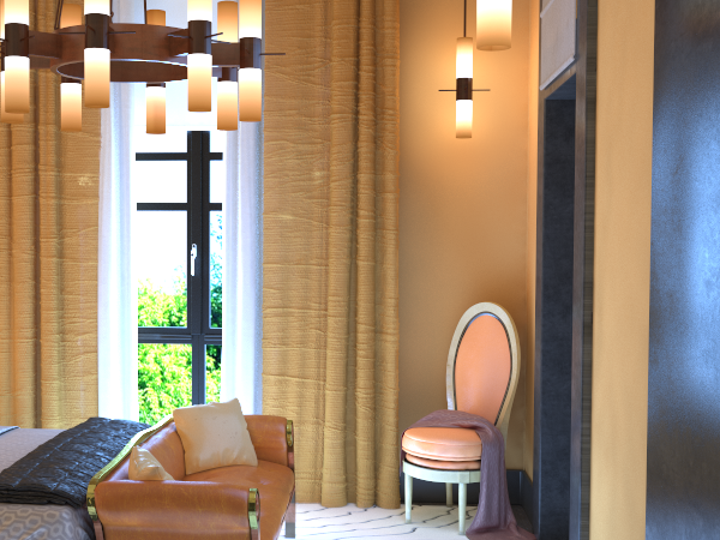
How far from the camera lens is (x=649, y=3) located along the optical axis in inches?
130

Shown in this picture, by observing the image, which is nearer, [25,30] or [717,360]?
[717,360]

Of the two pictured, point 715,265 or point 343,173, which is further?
point 343,173

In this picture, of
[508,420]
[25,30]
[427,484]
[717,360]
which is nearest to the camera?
[717,360]

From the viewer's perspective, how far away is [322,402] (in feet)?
19.5

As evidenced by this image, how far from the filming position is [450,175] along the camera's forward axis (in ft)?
19.7

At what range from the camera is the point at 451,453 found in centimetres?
534

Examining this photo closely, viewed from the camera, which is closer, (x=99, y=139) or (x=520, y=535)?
(x=520, y=535)

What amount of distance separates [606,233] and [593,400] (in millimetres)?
661

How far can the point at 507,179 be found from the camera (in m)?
6.01

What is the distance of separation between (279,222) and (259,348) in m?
0.73

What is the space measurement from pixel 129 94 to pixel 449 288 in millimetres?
2114

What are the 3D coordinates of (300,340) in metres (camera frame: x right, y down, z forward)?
(-0.33, 0.39, 5.92)

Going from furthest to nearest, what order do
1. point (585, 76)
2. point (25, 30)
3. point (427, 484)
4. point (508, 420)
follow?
point (427, 484) > point (508, 420) > point (585, 76) > point (25, 30)

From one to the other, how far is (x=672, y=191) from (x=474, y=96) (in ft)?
12.8

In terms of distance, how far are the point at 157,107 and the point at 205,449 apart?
1.59m

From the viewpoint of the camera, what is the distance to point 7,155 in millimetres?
5874

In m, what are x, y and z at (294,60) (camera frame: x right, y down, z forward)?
(-0.36, -1.15, 5.86)

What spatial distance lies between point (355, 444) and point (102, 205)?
195cm

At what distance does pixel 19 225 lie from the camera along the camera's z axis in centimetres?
585

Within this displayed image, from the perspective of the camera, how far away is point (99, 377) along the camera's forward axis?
5.93 meters

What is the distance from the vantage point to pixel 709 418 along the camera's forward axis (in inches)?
75.4

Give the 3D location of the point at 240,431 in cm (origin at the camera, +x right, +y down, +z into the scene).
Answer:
(-57, 77, 505)
